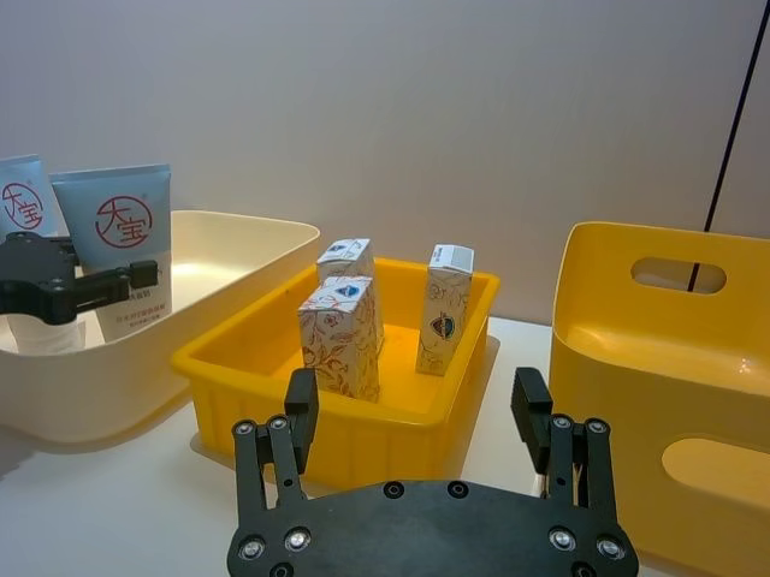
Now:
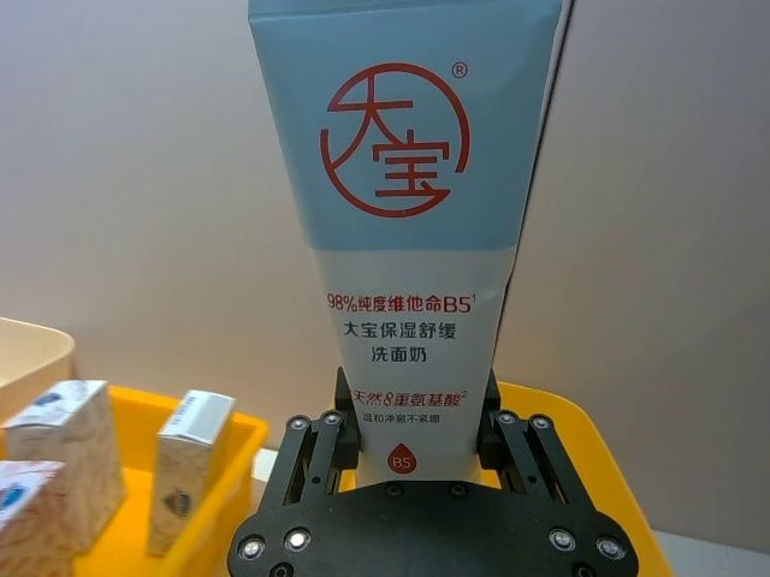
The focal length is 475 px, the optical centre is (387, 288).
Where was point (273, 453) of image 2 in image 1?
[496, 319]
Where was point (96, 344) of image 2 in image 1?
[335, 233]
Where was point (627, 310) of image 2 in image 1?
out of view
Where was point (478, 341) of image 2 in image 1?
moved
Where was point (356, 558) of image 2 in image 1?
on the gripper
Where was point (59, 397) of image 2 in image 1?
[343, 246]
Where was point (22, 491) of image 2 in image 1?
[356, 289]
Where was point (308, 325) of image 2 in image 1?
[522, 194]
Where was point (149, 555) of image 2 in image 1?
[419, 372]
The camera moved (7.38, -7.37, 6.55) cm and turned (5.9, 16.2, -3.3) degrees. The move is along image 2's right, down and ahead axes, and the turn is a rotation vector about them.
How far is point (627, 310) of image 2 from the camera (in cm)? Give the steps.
In image 1: out of view, so can't triangulate
Estimated depth: about 40.4 cm
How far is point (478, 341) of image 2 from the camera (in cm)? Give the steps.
In image 1: it moved, so can't triangulate
Estimated depth: about 13.3 cm
